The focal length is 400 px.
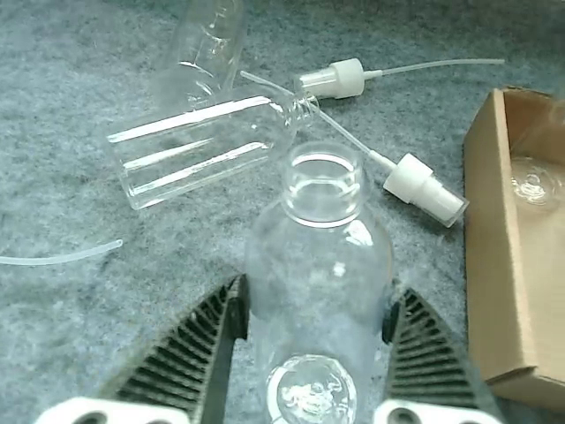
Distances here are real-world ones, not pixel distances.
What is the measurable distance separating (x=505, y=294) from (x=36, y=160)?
9.51 inches

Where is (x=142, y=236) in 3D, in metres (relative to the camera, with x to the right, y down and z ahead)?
(-0.075, 0.012, 0.200)

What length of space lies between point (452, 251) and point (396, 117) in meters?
0.101

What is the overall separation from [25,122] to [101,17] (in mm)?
109

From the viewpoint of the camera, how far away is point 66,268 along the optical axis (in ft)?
0.614

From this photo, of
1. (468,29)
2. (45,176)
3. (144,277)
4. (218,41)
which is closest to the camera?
(144,277)

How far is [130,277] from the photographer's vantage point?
18.8 cm

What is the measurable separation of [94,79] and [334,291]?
0.740 ft

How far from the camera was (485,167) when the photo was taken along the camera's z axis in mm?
210

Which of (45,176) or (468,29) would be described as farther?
(468,29)

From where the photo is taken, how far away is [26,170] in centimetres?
21.4

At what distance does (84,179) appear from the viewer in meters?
0.215

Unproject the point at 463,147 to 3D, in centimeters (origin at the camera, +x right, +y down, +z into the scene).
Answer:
(10.8, -4.1, 25.2)

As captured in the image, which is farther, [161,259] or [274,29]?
[274,29]

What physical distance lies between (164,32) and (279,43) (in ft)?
0.273

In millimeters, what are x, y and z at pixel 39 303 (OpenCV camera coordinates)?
(-112, 40, 177)

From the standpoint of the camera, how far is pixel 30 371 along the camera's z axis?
0.533 ft

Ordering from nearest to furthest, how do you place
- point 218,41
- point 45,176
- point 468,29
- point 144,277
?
point 144,277 → point 45,176 → point 218,41 → point 468,29

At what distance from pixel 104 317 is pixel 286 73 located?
19.2cm

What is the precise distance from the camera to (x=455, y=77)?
29.5 centimetres

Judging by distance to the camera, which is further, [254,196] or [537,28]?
[537,28]

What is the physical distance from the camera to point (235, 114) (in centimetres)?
20.3

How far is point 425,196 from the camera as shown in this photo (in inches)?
8.32
